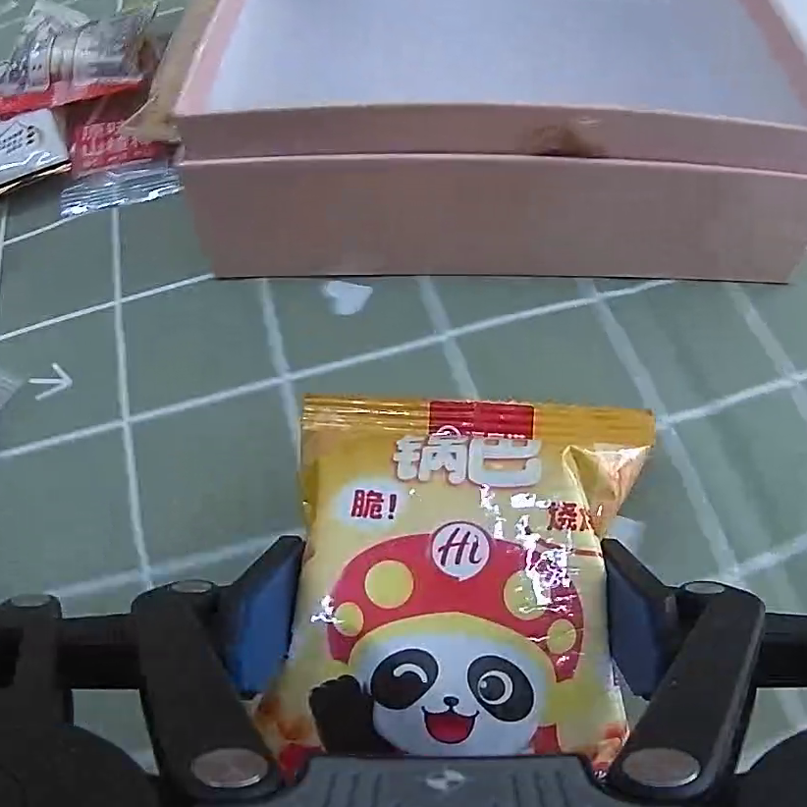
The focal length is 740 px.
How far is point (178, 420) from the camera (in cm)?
21.0
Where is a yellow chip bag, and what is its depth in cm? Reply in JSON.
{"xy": [449, 615], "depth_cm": 11.2}
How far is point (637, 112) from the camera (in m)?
0.183
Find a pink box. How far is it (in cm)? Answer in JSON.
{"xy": [542, 69], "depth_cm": 30.0}
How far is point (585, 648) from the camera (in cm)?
11.0
